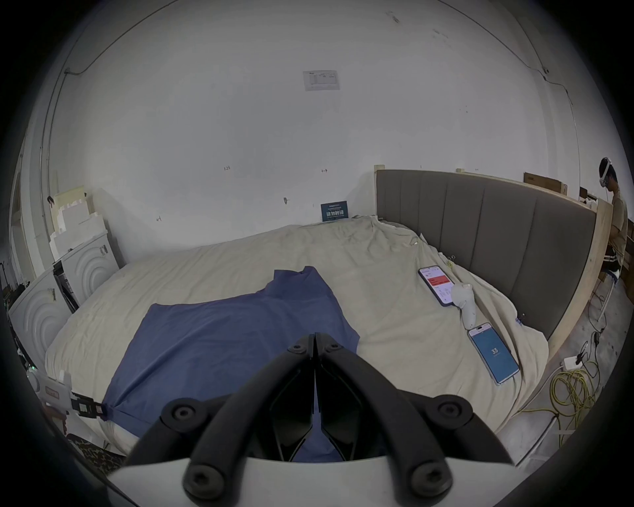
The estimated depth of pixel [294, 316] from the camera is 44.4 centimeters.
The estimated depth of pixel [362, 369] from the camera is 6.6 centimeters.
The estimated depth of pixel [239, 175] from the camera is 105.3 centimeters.
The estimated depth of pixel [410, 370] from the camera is 27.7 centimeters.
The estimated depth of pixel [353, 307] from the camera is 45.5 centimeters.
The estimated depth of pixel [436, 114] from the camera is 99.5 centimeters.
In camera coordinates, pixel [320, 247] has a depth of 81.0 centimeters.
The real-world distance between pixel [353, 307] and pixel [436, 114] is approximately 158.5 centimeters.
